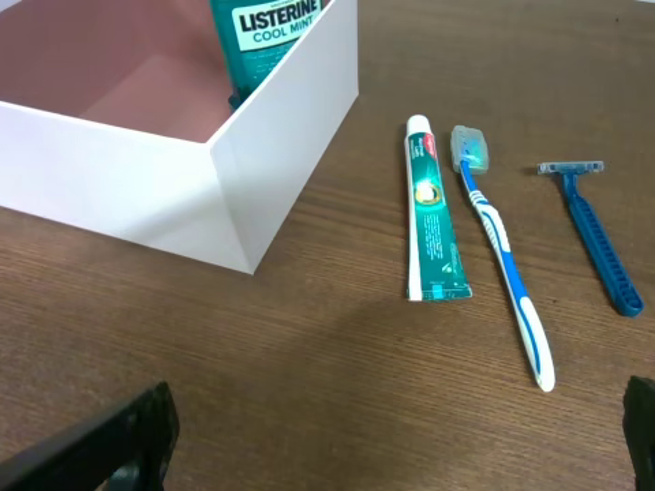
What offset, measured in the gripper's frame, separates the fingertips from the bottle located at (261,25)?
The move is 7.6 centimetres to the left, 8.1 centimetres up and 21.3 centimetres forward.
